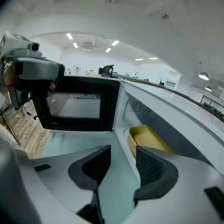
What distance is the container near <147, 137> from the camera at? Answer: Roughly 25.6 cm.
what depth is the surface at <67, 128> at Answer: 32.1 cm or so.
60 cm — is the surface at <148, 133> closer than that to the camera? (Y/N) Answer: Y.
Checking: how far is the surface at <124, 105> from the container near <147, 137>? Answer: roughly 16.1 cm
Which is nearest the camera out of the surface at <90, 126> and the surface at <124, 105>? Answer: It's the surface at <124, 105>.
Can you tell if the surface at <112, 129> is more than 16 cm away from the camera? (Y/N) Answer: Y.
